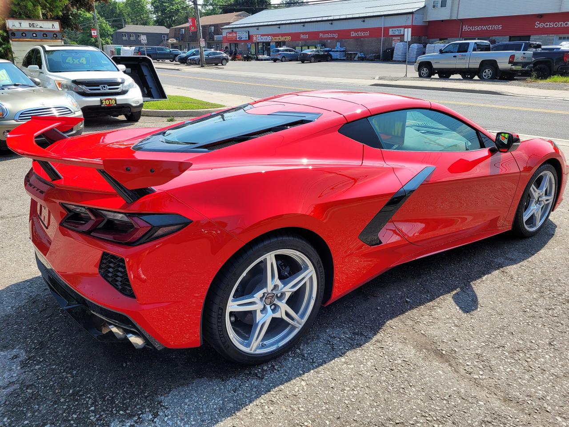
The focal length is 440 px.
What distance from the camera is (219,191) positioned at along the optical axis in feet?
7.00

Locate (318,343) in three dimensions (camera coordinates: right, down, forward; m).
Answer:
(0.21, 0.81, 2.70)

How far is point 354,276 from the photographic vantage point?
9.25 feet

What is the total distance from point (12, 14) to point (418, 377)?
22357 millimetres

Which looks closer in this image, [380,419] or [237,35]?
[380,419]

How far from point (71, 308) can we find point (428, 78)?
25.6 m

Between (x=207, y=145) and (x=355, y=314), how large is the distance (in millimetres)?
1511

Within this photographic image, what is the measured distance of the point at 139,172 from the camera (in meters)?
1.87

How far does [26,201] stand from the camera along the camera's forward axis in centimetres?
528

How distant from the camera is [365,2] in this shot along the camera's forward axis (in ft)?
188

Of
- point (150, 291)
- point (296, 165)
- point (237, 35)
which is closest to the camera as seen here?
point (150, 291)

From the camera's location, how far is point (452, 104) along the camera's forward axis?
47.0 feet

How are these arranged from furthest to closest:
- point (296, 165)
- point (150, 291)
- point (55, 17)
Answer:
point (55, 17) → point (296, 165) → point (150, 291)

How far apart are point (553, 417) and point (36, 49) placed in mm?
12851

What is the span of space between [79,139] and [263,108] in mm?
1371

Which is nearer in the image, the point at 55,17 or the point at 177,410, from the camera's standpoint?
the point at 177,410

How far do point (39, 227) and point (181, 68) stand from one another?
4170cm

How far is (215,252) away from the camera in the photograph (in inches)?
82.1

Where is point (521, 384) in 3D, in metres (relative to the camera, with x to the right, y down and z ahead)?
(1.29, 0.93, 2.37)

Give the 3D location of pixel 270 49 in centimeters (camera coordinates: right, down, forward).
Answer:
(-205, -2406, 6394)

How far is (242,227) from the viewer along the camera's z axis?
213cm

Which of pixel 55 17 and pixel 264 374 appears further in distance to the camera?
pixel 55 17

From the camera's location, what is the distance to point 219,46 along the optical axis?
7988 centimetres
